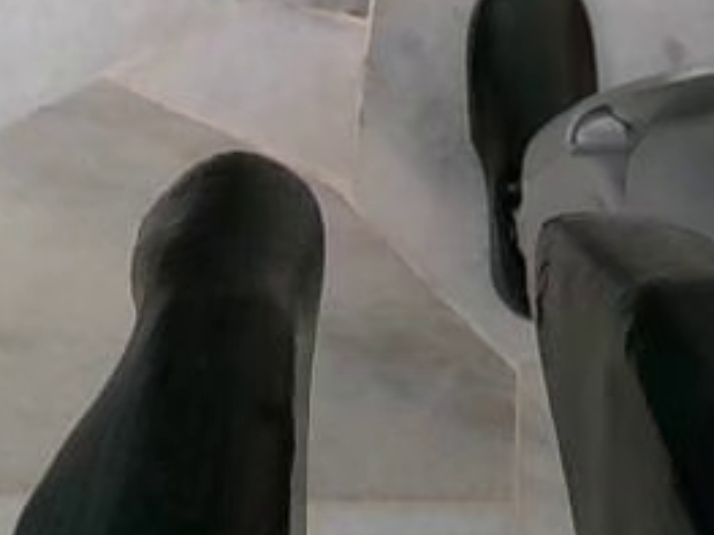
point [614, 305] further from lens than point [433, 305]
nope
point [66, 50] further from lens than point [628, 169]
yep
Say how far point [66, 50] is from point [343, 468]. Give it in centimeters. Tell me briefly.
distance from point [66, 50] to point [343, 468] is roughly 28.8 cm
